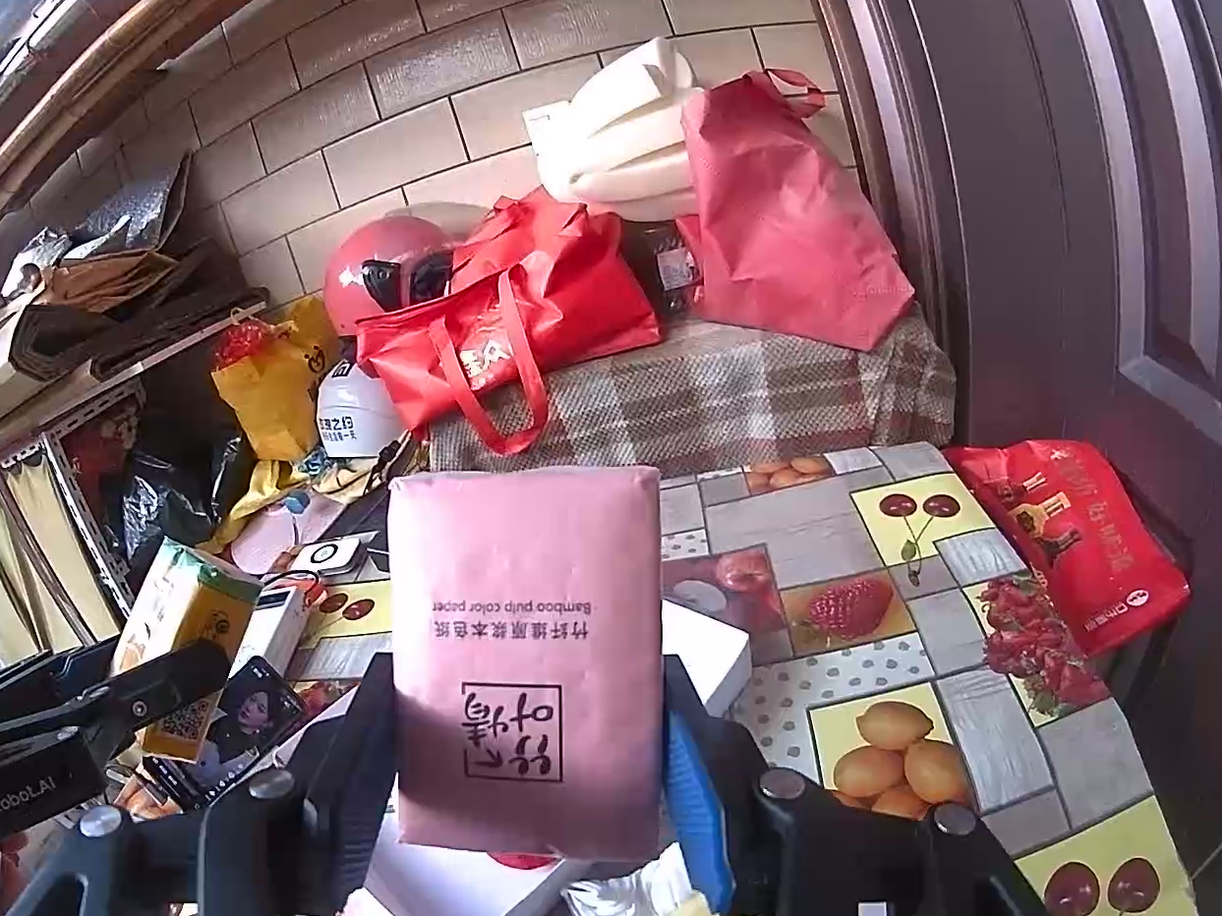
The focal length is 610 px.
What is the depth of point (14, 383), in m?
0.653
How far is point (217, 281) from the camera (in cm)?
105.6
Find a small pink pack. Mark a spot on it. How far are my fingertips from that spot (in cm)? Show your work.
Where the fingertips would meet: at (532, 677), depth ≈ 12.9 cm
Small pink pack: at (525, 580), depth ≈ 10.4 cm
Ahead = object depth − fingertip depth = 10.4 − 12.9 = -2.5 cm
Right of the fingertips ≈ -0.1 cm
Down from the fingertips ≈ -2.5 cm
Straight-line distance = √(ahead² + right² + down²) = √((-2.5)² + (-0.1)² + (-2.5)²) = 3.5 cm
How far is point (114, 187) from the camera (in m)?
1.047
